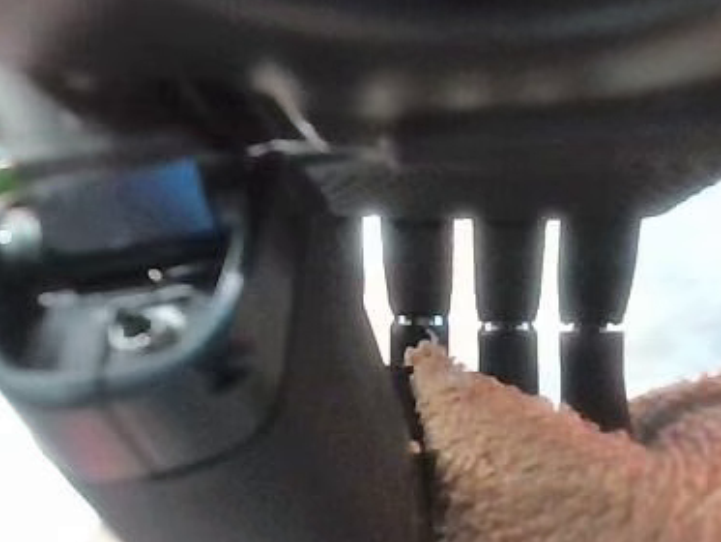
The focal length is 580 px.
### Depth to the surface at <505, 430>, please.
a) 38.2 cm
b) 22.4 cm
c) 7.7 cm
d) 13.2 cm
c) 7.7 cm

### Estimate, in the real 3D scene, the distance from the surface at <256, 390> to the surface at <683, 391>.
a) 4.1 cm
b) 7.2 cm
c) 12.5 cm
b) 7.2 cm

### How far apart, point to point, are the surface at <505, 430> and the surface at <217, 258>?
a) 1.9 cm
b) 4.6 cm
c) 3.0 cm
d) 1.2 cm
b) 4.6 cm

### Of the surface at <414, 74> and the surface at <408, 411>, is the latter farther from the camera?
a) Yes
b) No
a) Yes

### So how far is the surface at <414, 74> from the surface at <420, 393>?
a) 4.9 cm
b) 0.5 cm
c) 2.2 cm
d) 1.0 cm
a) 4.9 cm

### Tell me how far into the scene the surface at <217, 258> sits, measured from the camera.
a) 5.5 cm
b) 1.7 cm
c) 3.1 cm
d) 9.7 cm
a) 5.5 cm

